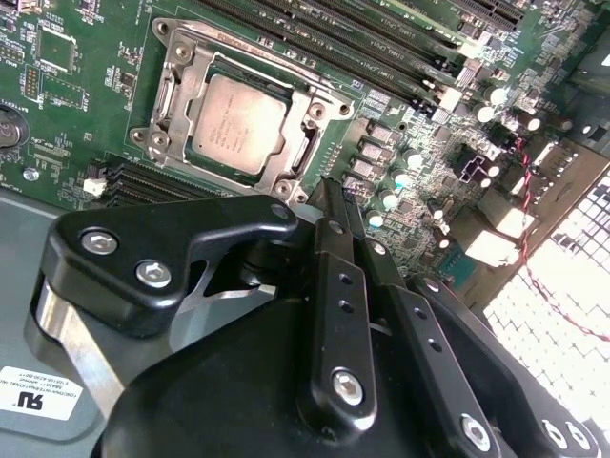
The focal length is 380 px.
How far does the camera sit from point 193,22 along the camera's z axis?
0.563ft

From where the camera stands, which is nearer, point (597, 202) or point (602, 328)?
point (602, 328)

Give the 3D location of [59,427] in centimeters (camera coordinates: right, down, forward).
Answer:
(-8.9, 7.3, 13.6)

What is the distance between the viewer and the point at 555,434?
0.078 m

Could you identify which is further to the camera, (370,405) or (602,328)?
(602,328)

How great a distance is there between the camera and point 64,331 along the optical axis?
73 mm

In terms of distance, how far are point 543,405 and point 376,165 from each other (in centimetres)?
14.5

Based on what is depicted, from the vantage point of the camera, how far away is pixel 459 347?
3.94 inches

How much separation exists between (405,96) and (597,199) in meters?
0.101

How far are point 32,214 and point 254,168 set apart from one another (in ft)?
0.432

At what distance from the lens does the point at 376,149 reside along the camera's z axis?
0.646 feet

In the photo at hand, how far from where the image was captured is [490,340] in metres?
0.102

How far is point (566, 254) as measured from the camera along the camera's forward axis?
17.8 centimetres

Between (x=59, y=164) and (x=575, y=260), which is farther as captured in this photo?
(x=59, y=164)

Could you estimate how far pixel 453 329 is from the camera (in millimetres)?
103

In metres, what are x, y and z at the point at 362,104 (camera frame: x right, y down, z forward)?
(0.030, -0.062, 0.192)

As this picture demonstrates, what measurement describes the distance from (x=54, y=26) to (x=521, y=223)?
0.249 m

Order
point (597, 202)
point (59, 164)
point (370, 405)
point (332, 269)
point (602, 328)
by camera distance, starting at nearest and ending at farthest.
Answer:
1. point (370, 405)
2. point (332, 269)
3. point (602, 328)
4. point (597, 202)
5. point (59, 164)

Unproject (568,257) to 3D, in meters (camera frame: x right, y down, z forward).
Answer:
(0.126, 0.014, 0.177)

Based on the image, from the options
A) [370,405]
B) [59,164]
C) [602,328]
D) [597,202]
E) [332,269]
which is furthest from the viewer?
[59,164]

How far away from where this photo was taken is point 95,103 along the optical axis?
0.630 feet

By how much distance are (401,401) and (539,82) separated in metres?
0.185
